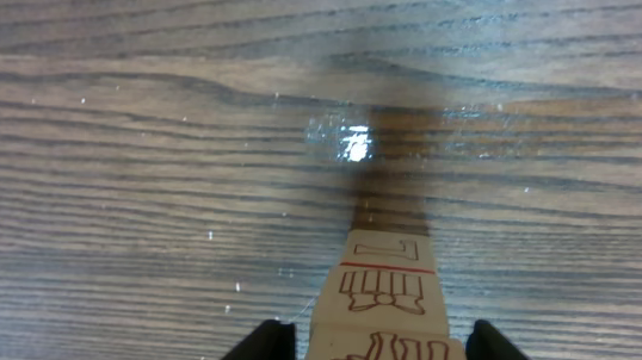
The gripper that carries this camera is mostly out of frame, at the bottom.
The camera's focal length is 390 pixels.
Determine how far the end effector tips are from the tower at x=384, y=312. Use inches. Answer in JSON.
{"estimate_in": 0.6}

